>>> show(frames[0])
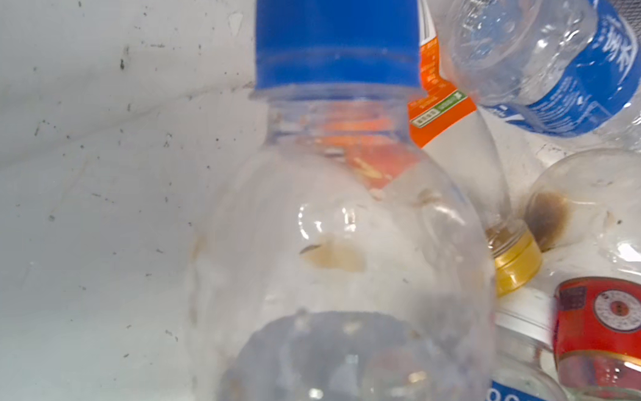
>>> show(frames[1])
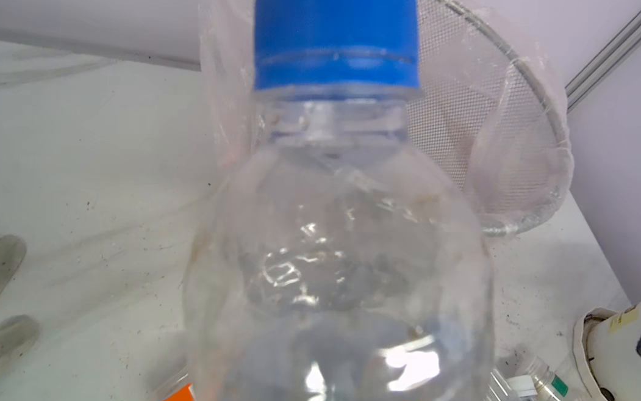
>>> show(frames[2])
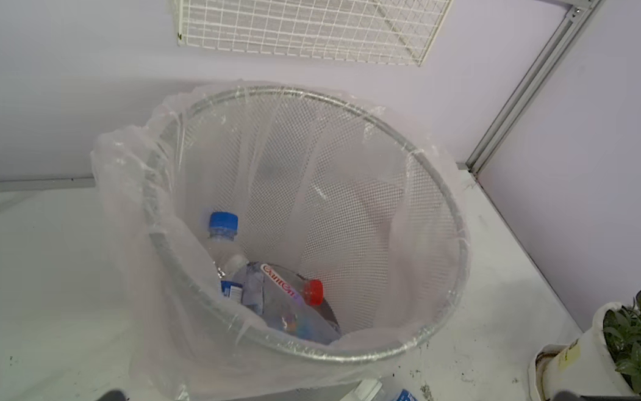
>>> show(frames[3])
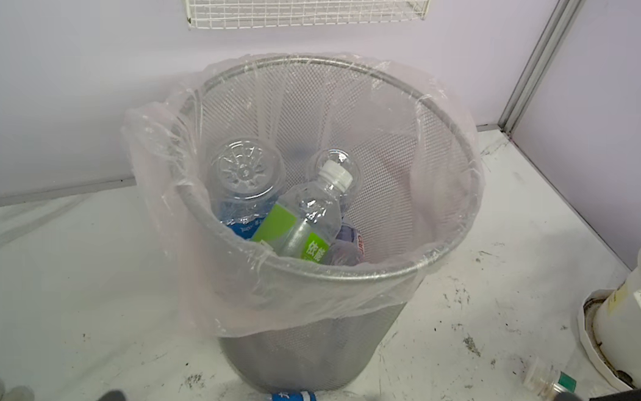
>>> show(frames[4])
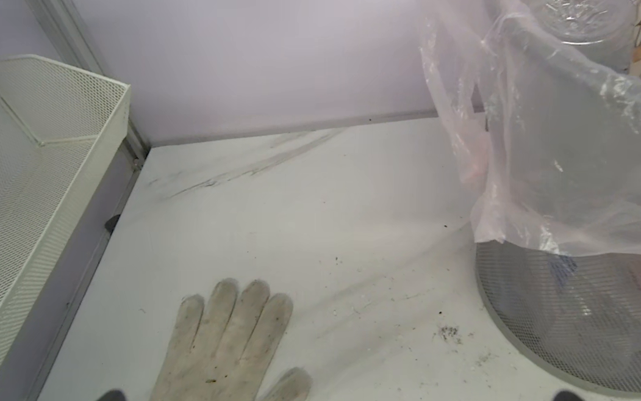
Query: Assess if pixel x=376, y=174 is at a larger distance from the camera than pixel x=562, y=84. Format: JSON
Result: {"estimate": true}
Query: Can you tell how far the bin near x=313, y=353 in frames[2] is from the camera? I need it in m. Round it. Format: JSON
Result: {"estimate_m": 0.25}
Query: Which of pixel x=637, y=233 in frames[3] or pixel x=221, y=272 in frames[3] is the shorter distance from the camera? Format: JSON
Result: {"estimate": "pixel x=221, y=272 in frames[3]"}
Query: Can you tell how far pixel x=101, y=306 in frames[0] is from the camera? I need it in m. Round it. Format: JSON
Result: {"estimate_m": 0.17}
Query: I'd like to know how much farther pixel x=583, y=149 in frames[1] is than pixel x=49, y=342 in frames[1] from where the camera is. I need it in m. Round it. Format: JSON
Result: {"estimate_m": 0.43}
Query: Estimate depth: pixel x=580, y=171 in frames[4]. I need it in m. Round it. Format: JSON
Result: {"estimate_m": 0.17}
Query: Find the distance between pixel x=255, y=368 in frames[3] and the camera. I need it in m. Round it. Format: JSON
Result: {"estimate_m": 0.44}
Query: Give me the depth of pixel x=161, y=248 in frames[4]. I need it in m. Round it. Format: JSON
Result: {"estimate_m": 0.53}
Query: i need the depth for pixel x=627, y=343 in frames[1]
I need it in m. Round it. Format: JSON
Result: {"estimate_m": 0.52}
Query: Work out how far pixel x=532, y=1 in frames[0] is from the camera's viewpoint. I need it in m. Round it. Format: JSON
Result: {"estimate_m": 0.16}
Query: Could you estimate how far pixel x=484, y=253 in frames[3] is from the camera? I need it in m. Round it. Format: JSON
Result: {"estimate_m": 0.66}
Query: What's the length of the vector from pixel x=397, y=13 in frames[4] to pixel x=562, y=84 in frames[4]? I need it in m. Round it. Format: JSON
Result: {"estimate_m": 0.40}
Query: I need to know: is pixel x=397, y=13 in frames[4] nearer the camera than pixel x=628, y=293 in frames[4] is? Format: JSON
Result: {"estimate": false}
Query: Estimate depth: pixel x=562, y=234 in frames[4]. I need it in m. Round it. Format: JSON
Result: {"estimate_m": 0.20}
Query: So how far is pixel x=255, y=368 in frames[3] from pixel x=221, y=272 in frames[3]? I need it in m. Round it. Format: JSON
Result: {"estimate_m": 0.20}
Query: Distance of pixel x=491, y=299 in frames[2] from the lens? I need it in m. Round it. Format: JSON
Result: {"estimate_m": 0.70}
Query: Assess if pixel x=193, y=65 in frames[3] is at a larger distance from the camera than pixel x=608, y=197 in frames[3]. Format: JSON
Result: {"estimate": false}
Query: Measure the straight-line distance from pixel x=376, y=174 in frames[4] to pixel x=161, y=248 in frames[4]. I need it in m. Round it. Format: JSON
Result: {"estimate_m": 0.29}
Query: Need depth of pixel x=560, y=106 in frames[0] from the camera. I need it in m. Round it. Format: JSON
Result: {"estimate_m": 0.18}
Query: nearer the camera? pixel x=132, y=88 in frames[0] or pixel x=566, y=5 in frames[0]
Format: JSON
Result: {"estimate": "pixel x=566, y=5 in frames[0]"}
